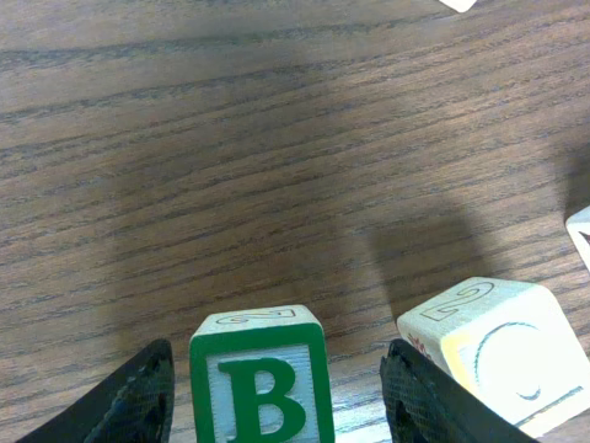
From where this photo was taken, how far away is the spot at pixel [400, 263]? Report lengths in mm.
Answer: 122mm
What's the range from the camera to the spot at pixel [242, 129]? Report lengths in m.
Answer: 0.121m
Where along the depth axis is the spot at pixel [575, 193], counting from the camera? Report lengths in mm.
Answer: 129mm
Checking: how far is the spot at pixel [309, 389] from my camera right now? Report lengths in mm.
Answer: 86mm
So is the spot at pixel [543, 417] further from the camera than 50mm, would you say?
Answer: yes
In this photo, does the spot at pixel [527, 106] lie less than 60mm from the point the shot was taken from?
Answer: no
